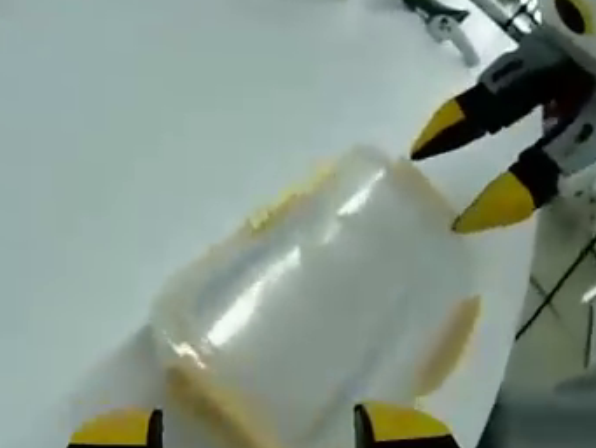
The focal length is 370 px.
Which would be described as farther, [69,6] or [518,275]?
[518,275]

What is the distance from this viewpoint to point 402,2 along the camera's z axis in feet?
2.367

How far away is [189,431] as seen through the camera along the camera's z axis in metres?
0.163

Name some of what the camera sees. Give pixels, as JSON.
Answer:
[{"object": "clear plastic container", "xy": [301, 305]}]

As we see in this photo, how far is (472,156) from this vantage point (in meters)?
0.449

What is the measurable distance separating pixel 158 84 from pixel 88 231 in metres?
0.143

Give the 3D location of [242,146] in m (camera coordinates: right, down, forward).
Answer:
(-0.042, -0.059, 0.275)

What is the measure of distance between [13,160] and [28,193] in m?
0.031

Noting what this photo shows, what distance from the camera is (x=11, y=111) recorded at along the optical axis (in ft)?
0.654

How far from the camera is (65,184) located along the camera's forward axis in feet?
0.644

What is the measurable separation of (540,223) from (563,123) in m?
2.756

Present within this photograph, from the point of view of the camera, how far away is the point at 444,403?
0.791ft

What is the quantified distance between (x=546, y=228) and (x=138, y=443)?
3.008m

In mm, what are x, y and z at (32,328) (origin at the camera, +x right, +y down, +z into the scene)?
(-135, 53, 150)

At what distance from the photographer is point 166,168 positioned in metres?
0.235

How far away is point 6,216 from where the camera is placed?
0.552 feet

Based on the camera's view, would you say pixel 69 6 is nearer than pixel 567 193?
No

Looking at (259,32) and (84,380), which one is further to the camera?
(259,32)
